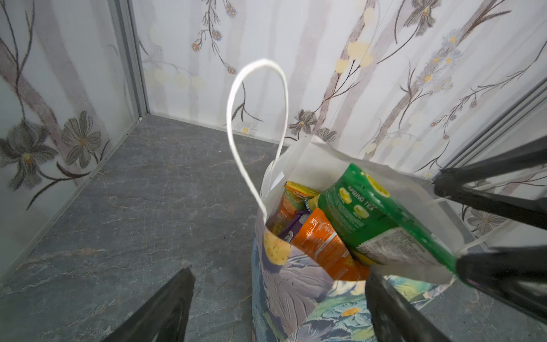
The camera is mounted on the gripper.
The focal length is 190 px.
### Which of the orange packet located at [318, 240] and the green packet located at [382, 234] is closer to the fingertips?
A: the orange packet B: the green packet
B

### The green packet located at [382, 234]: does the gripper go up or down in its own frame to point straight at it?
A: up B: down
B

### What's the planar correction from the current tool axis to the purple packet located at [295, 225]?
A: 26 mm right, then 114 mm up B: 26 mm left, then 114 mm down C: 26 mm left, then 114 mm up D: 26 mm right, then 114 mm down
D

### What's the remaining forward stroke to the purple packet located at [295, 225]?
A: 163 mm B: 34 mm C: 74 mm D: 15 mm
A

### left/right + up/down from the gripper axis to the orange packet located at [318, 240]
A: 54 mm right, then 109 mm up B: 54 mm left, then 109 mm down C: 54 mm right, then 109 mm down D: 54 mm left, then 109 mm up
C

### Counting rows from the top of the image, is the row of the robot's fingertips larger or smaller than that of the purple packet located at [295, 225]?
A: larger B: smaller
A

